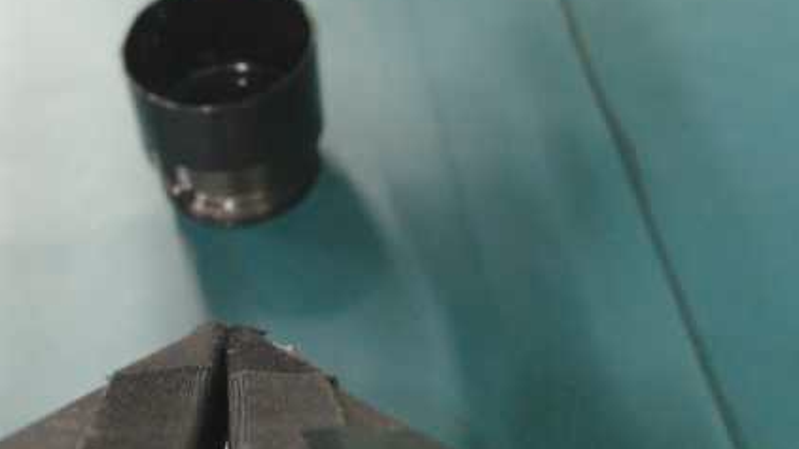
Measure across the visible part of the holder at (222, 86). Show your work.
Actual size: about 6.4 cm
Edges: (139, 122), (316, 80)
Apparent size = sqrt((316 - 139)^2 + (122 - 80)^2) = 182 px
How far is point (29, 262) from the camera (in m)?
0.463
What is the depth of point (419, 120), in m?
0.487
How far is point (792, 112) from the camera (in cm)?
46.8
